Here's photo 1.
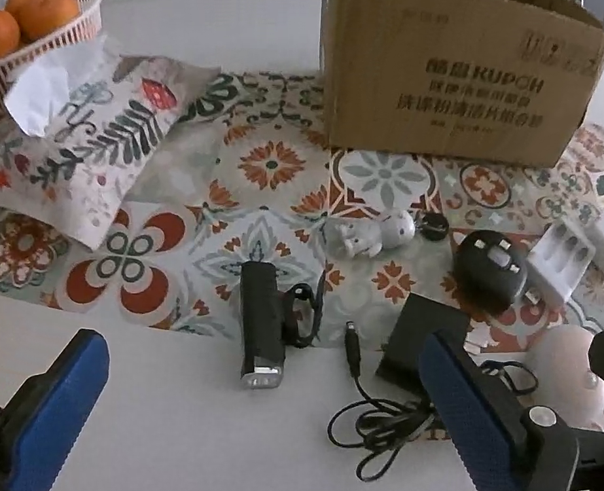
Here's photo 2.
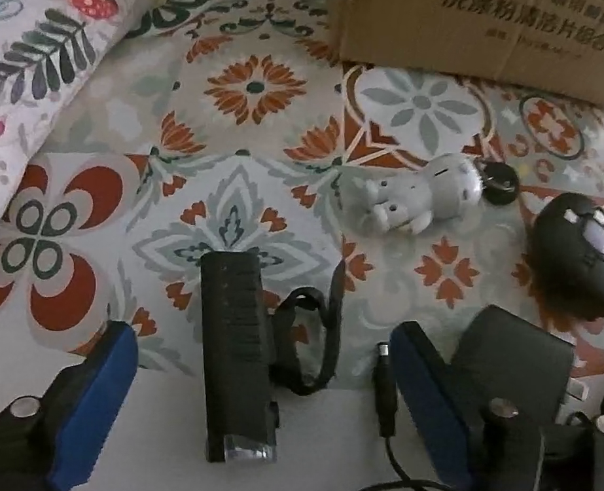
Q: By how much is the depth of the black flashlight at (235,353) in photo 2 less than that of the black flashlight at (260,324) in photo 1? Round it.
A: 9 centimetres.
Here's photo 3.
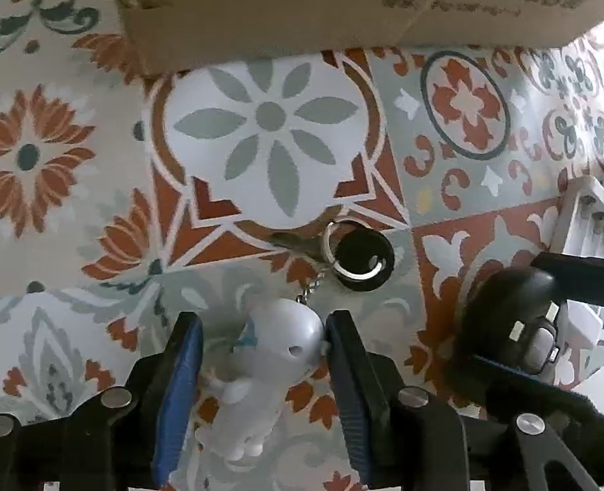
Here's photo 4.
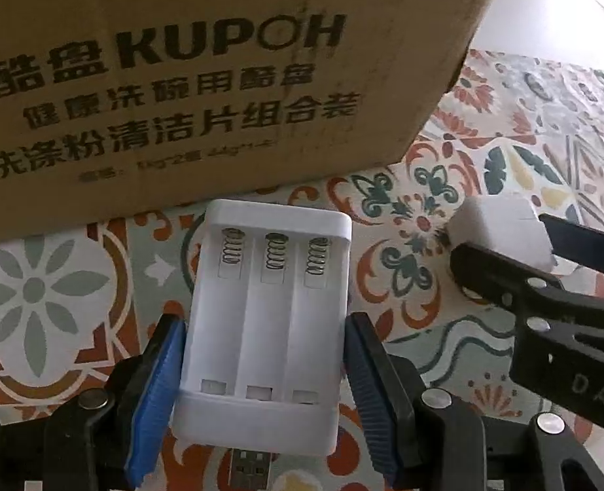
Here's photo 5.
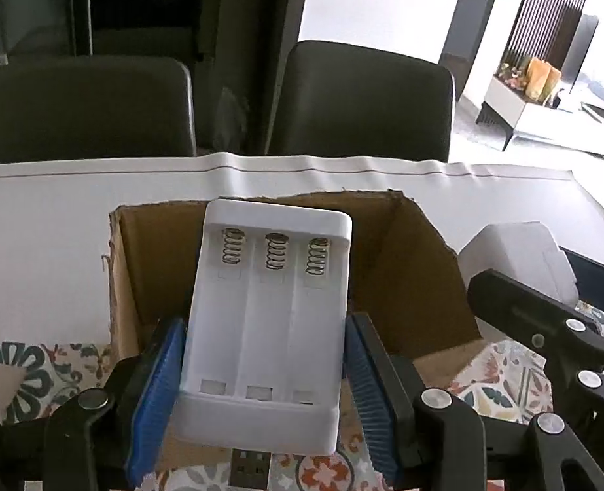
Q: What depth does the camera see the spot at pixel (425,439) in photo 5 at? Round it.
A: 7 centimetres.
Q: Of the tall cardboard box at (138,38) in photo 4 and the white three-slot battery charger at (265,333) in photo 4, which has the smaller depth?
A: The tall cardboard box.
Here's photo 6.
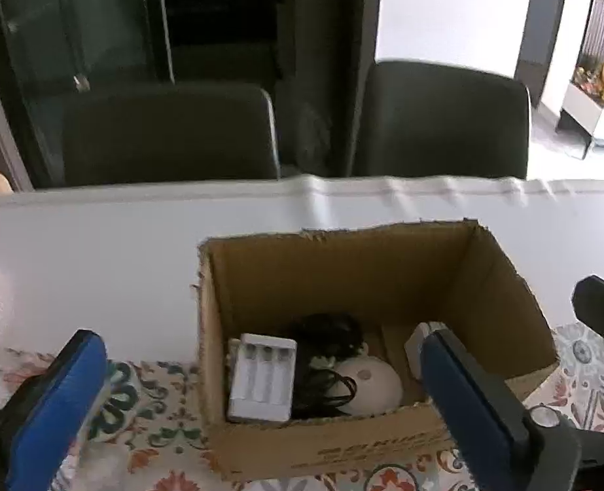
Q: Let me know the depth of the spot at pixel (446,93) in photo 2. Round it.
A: 21 centimetres.
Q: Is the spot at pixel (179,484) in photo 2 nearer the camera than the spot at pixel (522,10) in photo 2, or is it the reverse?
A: The spot at pixel (179,484) in photo 2.
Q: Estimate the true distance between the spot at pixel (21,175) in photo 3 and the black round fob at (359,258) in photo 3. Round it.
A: 13 centimetres.
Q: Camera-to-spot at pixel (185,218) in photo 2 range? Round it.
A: 17 centimetres.
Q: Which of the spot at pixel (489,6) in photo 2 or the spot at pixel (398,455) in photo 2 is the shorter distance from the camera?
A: The spot at pixel (398,455) in photo 2.
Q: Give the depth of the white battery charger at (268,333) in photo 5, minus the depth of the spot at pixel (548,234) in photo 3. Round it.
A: -5 centimetres.
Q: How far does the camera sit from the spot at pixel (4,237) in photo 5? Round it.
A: 39 centimetres.
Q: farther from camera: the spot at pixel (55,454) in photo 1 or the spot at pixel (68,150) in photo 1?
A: The spot at pixel (68,150) in photo 1.
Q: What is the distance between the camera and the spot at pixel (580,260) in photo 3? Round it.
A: 13 centimetres.
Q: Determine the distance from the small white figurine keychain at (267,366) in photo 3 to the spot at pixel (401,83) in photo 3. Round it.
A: 12 centimetres.
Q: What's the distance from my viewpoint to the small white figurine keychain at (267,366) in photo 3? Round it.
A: 11 centimetres.
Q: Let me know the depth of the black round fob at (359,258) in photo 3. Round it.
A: 14 centimetres.
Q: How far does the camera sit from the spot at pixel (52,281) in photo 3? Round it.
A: 12 centimetres.
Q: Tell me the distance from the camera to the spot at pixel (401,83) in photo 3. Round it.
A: 16 centimetres.
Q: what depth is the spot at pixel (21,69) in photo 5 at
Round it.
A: 46 centimetres.
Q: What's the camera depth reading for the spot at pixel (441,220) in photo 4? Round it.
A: 20 centimetres.
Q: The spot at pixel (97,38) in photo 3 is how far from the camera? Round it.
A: 13 centimetres.
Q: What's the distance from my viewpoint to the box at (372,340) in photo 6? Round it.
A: 40 centimetres.
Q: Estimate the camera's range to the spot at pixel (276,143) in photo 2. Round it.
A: 19 centimetres.
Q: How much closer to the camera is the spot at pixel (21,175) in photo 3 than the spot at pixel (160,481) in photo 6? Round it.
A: 18 centimetres.
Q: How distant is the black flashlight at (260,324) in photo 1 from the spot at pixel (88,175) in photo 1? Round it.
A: 15 centimetres.
